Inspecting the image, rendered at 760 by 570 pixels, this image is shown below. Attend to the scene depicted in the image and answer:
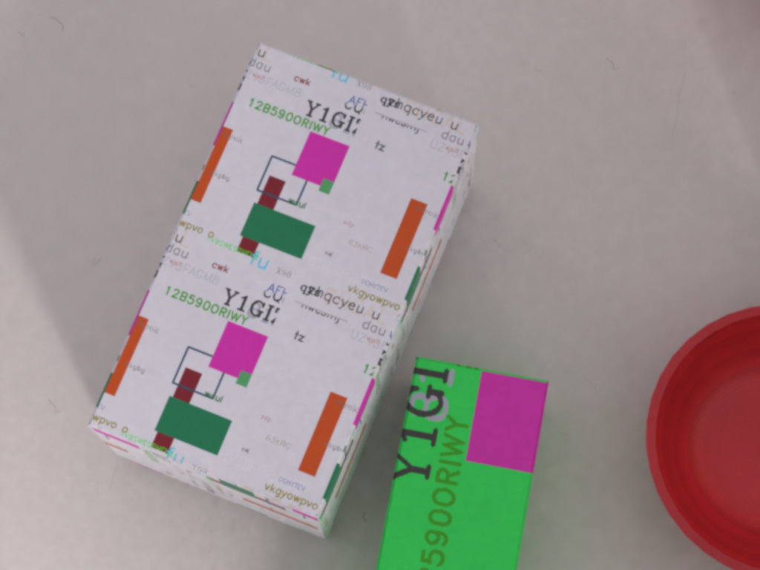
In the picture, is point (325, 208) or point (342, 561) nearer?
point (325, 208)

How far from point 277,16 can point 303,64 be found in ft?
0.25

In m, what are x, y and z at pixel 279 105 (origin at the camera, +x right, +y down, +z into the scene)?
(-0.031, -0.055, 0.548)

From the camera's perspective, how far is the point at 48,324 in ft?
1.95

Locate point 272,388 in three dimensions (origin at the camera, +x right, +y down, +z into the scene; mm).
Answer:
(-32, 30, 527)

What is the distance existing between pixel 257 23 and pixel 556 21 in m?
0.10

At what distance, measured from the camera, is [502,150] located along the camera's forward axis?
0.61m

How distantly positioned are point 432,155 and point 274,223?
5.2 centimetres

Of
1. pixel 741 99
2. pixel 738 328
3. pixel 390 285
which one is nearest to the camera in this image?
pixel 390 285

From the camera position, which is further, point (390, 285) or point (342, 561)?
point (342, 561)

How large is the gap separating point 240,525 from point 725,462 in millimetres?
157

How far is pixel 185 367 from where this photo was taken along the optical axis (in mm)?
529

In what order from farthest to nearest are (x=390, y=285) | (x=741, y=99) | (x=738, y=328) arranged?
1. (x=741, y=99)
2. (x=738, y=328)
3. (x=390, y=285)

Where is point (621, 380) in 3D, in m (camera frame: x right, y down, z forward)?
(0.079, 0.031, 0.588)

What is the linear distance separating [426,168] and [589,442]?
11.0cm

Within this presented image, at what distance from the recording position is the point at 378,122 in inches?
21.51

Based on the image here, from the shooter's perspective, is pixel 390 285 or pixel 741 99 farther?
pixel 741 99

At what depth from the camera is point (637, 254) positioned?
599 mm

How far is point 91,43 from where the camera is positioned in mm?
620

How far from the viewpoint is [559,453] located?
58.3 centimetres

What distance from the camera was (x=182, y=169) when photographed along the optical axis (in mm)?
608

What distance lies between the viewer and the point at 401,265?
53.5 centimetres

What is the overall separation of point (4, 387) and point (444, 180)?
16.5cm
